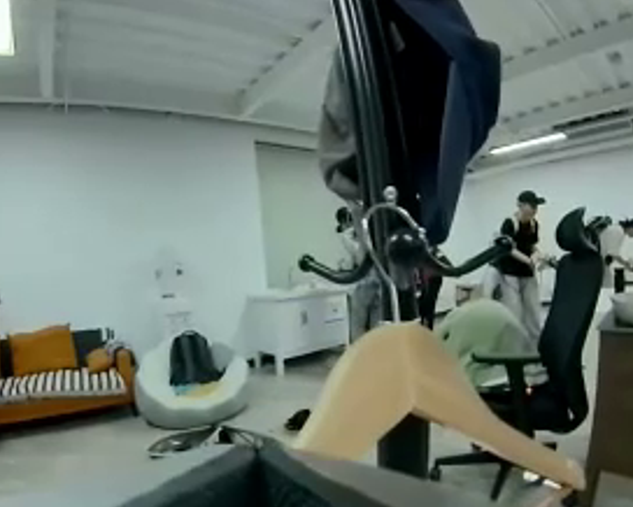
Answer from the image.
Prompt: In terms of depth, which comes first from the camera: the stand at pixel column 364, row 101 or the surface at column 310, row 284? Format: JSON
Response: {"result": "stand at pixel column 364, row 101"}

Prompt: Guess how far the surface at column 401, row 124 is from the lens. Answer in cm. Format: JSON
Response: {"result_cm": 30.7}

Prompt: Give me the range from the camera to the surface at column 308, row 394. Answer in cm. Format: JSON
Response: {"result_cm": 287.4}

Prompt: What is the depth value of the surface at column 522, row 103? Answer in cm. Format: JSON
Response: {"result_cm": 422.2}

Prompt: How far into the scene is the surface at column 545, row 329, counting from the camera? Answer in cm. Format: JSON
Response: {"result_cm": 153.3}

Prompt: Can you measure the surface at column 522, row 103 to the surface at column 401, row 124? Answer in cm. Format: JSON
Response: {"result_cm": 506.0}

